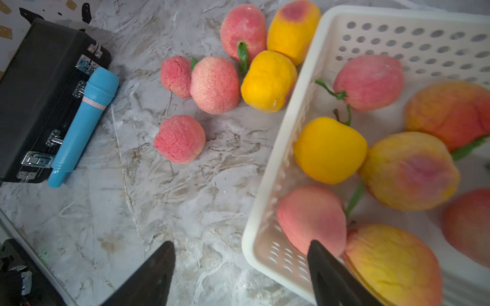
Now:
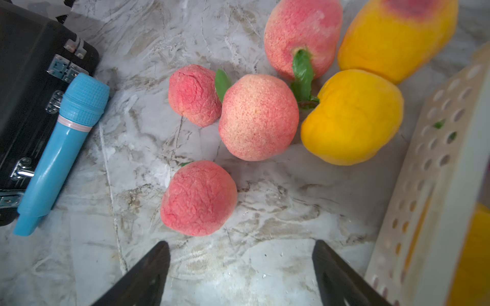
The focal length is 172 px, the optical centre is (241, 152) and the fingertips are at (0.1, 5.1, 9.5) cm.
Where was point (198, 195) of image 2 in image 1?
[176, 128]
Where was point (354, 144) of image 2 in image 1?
[262, 92]
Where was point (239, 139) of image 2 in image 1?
[200, 93]
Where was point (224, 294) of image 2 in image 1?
[198, 207]
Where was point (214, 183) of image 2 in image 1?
[187, 123]
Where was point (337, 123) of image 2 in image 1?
[254, 80]
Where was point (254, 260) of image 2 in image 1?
[218, 183]
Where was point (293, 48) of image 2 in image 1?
[236, 41]
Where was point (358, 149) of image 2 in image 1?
[265, 95]
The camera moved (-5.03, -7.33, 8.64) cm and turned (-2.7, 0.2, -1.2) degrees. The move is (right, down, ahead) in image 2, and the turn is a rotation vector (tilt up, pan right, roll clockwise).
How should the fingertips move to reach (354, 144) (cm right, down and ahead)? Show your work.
Match in image 1: (262, 92)
Lens distortion: small
With the camera's turn undone = (262, 92) rotated by (2.7, -0.2, 1.2) degrees = (263, 83)
Shift in x = 263 - 354 = -91 px
Pixels from centre = 263 - 241 = 22 px
Depth = (focal length × move right - pixels from centre × move ahead) / shift = (172 × (-5.03) - 22 × 8.64) / (-91) = (-865.16 - 190.08) / (-91) = -1055.24 / (-91) = 11.6 cm
Right of the camera = (x - centre x) × depth / focal length = (354 - 241) × 11.6 / 172 = 7.6 cm
Down from the camera = (y - centre y) × depth / focal length = (144 - 152) × 11.6 / 172 = -0.5 cm
From the fingertips = (right, down, depth) - fingertips = (7.6, -0.5, 11.6) - (0.1, 5.1, 9.5) = (7.5, -5.6, 2.1) cm
Between the fingers? no
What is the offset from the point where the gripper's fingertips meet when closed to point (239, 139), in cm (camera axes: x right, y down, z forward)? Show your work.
Match in image 1: (200, 93)
Lens distortion: small, but non-square pixels can throw off triangulation
Estimated depth ≈ 13.4 cm
Right of the camera = (x - centre x) × depth / focal length = (239 - 241) × 13.4 / 172 = -0.2 cm
Down from the camera = (y - centre y) × depth / focal length = (139 - 152) × 13.4 / 172 = -1.0 cm
From the fingertips = (right, down, depth) - fingertips = (-0.2, -1.0, 13.4) - (0.1, 5.1, 9.5) = (-0.3, -6.1, 3.9) cm
Between the fingers? no
